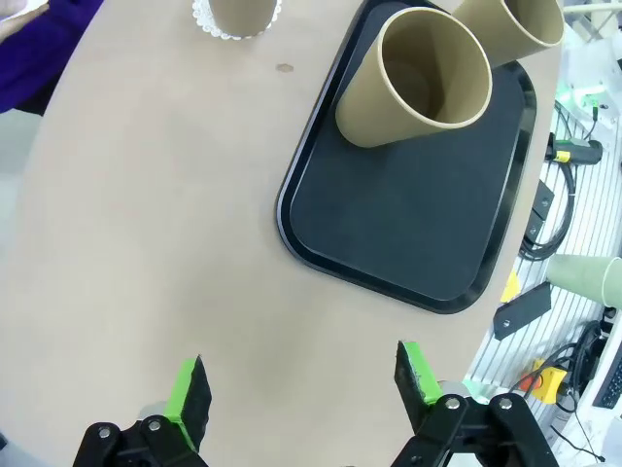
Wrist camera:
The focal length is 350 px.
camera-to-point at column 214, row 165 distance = 32.5 cm
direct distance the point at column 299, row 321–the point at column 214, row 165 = 17.7 cm
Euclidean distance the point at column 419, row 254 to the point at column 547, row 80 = 34.0 cm
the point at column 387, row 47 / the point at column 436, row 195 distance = 17.0 cm
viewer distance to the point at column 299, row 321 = 35.5 cm
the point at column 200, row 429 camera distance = 10.6 cm
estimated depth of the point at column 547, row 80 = 39.1 cm
